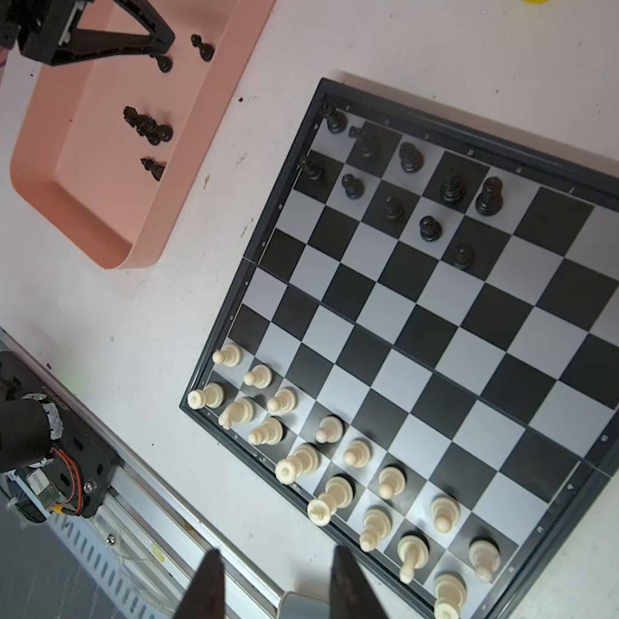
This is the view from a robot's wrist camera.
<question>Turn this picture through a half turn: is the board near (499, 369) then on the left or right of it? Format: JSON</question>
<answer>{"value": "left"}</answer>
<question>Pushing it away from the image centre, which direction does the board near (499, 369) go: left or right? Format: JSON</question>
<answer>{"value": "right"}</answer>
